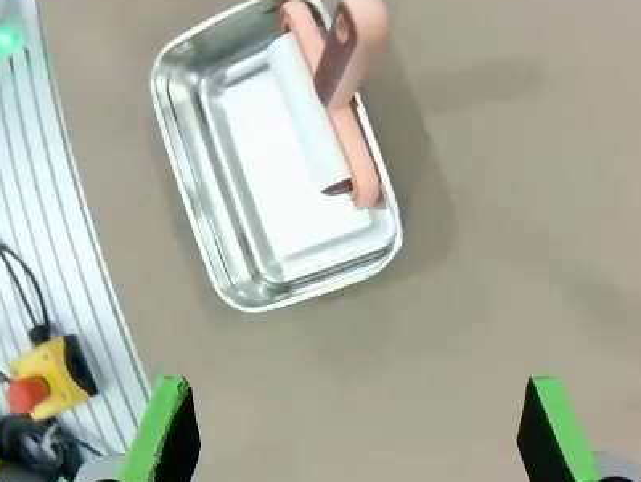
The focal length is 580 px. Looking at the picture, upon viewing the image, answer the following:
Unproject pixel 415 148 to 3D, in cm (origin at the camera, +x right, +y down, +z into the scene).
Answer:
(6.2, -6.1, 38.0)

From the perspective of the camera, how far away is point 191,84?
403mm

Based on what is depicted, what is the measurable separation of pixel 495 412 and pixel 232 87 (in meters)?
0.297

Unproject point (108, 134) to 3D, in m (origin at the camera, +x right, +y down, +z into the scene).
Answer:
(-0.171, -0.085, 0.444)

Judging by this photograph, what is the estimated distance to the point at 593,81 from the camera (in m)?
0.343

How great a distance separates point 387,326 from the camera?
39.3cm

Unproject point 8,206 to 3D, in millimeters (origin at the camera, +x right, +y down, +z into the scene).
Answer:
(-396, -43, 667)

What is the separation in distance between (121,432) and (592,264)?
0.552 meters

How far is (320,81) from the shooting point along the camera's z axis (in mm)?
312

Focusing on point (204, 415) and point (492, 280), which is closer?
point (492, 280)

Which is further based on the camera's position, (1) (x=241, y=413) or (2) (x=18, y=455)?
(2) (x=18, y=455)

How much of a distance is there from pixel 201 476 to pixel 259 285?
0.584 ft

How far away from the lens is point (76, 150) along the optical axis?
0.454 metres

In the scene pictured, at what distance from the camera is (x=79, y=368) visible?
0.635m

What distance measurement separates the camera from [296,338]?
1.350 feet

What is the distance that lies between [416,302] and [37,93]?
0.532 m

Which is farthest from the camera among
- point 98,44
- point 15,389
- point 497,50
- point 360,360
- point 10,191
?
point 10,191

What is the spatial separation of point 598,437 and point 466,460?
0.095 metres

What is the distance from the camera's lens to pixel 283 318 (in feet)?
1.354

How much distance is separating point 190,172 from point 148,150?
80 mm

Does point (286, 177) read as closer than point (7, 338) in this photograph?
Yes

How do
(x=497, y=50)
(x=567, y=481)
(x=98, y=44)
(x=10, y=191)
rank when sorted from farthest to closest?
1. (x=10, y=191)
2. (x=98, y=44)
3. (x=497, y=50)
4. (x=567, y=481)

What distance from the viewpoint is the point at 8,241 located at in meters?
0.670
